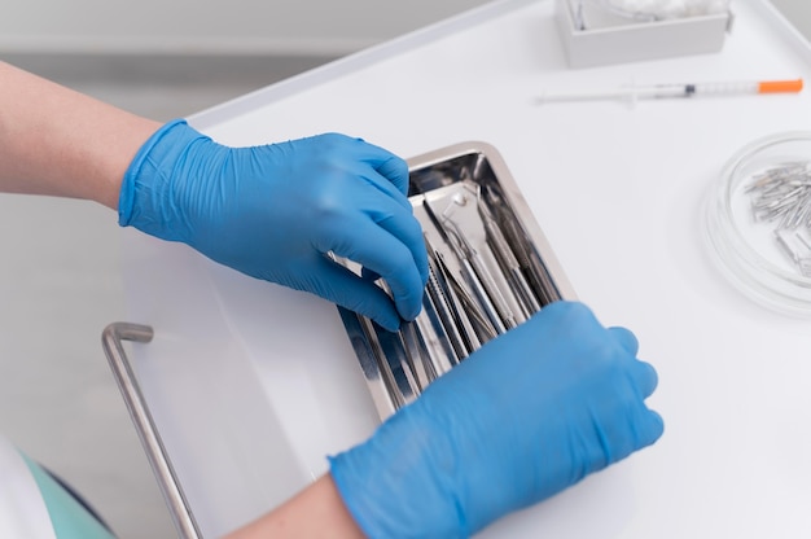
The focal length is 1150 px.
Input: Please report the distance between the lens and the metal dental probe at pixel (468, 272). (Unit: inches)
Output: 26 in
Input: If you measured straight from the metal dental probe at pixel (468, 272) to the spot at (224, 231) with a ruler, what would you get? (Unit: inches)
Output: 5 in
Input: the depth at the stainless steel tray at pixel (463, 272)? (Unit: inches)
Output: 26 in
